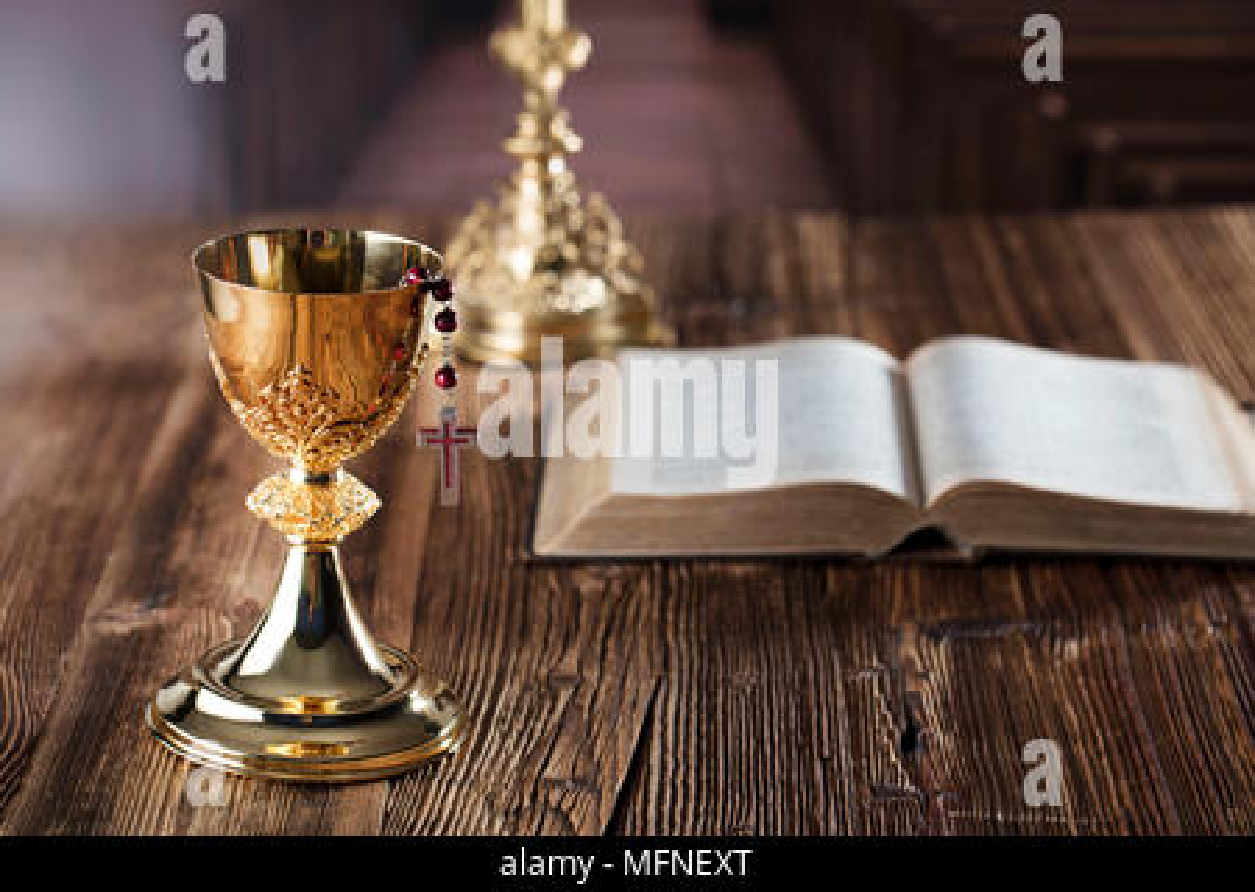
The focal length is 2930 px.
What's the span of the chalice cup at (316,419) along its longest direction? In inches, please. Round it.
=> It comes to about 9 in.
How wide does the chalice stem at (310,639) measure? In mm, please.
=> The chalice stem at (310,639): about 54 mm.
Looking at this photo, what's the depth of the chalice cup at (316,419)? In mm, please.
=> 1188 mm.
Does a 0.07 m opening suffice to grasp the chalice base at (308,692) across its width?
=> No
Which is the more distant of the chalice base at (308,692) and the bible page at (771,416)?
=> Looks like the bible page.
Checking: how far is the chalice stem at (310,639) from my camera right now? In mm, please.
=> Maybe 1231 mm.
